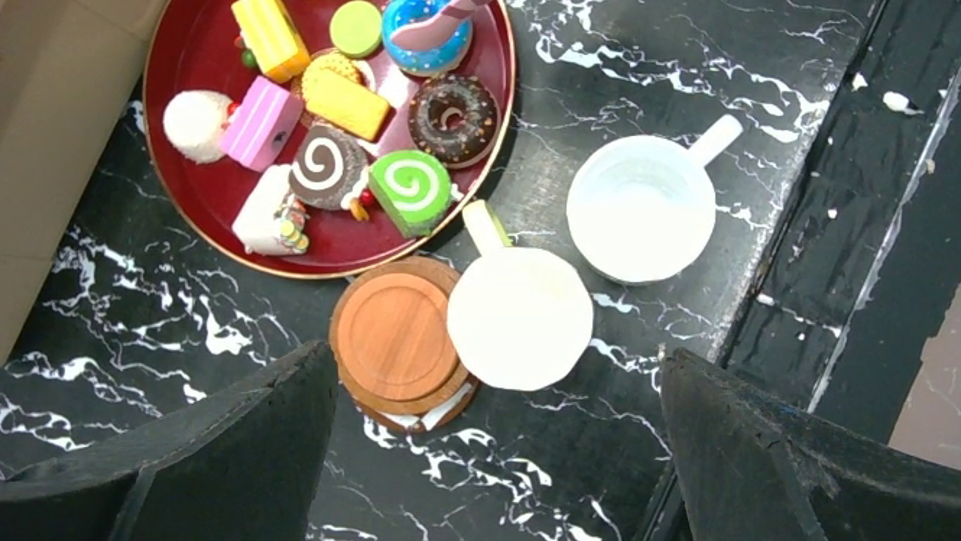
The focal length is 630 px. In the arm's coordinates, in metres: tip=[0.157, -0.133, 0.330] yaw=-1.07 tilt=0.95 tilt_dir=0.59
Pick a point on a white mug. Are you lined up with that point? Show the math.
White mug: pixel (642, 201)
Spot straight below the gripper: (545, 337)
Error right in the picture ≈ 0.057 m
Error up in the picture ≈ 0.082 m
Picture right, in the arm's axes = (cos(yaw), sin(yaw)) = (cos(-1.07), sin(-1.07)) = (0.480, -0.877)
Picture up, in the arm's axes = (-sin(yaw), cos(yaw)) = (0.877, 0.480)
Move = error right × picture right + error up × picture up = 0.057 × (0.480, -0.877) + 0.082 × (0.877, 0.480) = (0.099, -0.011) m
New position = tip + move = (0.157, -0.133) + (0.099, -0.011) = (0.256, -0.144) m
Length of the move = √(0.099² + (-0.011)²) = 0.100 m
Lined up (within 0.02 m)? 0.100 ≥ 0.02, so no
